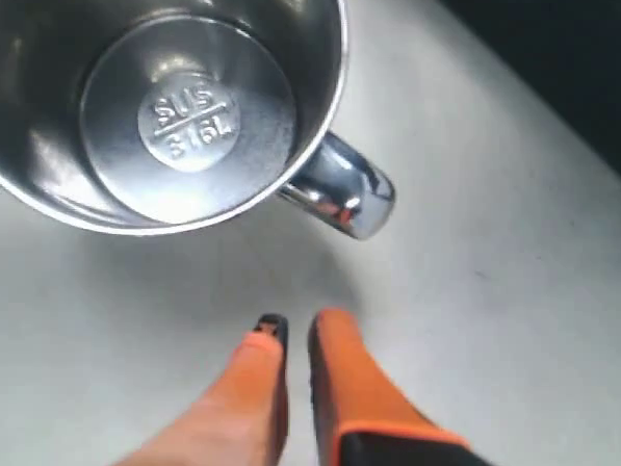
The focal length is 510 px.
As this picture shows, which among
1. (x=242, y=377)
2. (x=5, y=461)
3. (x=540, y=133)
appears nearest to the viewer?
(x=242, y=377)

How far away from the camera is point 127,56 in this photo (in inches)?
7.05

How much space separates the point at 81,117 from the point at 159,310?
7.3 centimetres

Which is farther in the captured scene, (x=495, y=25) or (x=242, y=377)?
(x=495, y=25)

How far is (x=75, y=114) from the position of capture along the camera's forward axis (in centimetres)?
17.6

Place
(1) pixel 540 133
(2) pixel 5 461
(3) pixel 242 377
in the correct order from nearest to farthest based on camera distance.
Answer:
(3) pixel 242 377
(2) pixel 5 461
(1) pixel 540 133

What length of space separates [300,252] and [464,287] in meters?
0.06

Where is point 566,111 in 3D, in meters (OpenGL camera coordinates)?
(0.096, 0.046, -0.194)

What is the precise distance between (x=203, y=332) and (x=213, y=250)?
1.14 inches

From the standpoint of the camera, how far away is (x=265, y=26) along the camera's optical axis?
17.1cm

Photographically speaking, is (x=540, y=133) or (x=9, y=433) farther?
(x=540, y=133)

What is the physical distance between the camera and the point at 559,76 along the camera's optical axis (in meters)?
0.18

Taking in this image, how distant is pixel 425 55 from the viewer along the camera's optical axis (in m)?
0.19

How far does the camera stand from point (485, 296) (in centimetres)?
19.4

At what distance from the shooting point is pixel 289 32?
156mm

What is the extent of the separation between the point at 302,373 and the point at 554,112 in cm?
13.7

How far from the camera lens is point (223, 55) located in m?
0.18

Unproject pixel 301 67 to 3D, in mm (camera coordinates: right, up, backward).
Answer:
(-3, 52, -159)

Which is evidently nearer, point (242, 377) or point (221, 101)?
point (242, 377)

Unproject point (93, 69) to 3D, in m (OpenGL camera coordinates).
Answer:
(-0.076, 0.057, -0.177)

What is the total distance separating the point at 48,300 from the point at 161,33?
0.10m

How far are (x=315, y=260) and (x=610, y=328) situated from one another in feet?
0.38

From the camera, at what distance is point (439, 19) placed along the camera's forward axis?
0.19 metres
